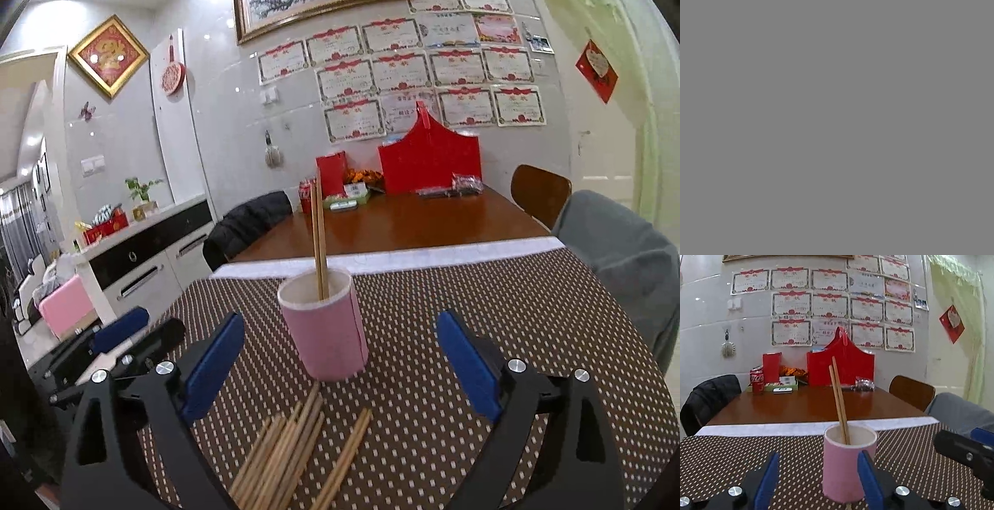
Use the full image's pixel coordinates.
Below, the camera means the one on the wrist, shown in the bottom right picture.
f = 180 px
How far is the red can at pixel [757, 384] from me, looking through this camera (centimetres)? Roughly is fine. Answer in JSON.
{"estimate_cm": 89}
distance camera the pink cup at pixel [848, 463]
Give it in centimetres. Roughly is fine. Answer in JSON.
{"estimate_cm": 23}
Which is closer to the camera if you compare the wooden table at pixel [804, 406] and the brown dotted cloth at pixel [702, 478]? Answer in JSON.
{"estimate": "brown dotted cloth"}
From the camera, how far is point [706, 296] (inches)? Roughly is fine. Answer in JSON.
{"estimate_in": 40}
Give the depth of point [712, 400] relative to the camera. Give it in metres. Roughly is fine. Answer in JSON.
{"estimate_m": 0.69}
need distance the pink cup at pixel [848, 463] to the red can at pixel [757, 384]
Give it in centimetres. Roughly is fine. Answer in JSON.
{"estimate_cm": 79}
